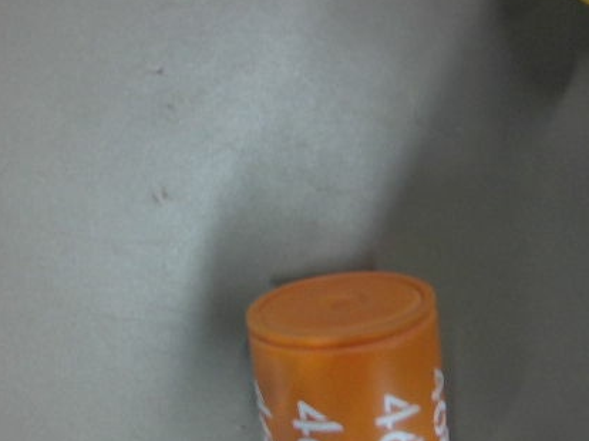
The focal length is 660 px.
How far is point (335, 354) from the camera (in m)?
0.146
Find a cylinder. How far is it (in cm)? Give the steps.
Pixel: (345, 344)
Edges: (264, 437), (448, 418)
Apparent span = √((448 − 264)² + (437 − 418)²) = 185 px
Physical span ≈ 4.5 cm
Distance = focal length × physical span ÷ apparent span = 660 × 4.5 ÷ 185 = 16.1 cm
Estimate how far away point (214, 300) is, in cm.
18.5
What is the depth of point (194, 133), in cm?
17.4
